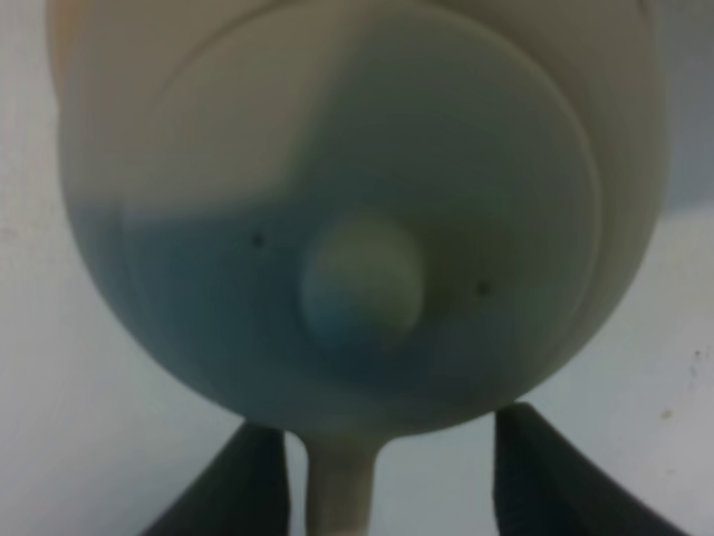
Pixel x=171, y=468 — depth? Answer in a sentence.

I'd estimate 18.8 cm.

Depth of the handle at x=335, y=491 from the viewer? Answer in a sentence.

I'd say 11.5 cm.

Camera-to-pixel x=425, y=103 range? Tell me briefly.

About 8.3 cm from the camera.

distance camera pixel x=513, y=489
Tell me briefly.

About 9.5 cm from the camera.

Pixel x=710, y=412 or pixel x=367, y=97, which one's closer? Answer in a sentence.

That would be pixel x=367, y=97.

Compute the depth of pixel x=655, y=480 in camera coordinates. Tell me briefly.

Roughly 19.6 cm.

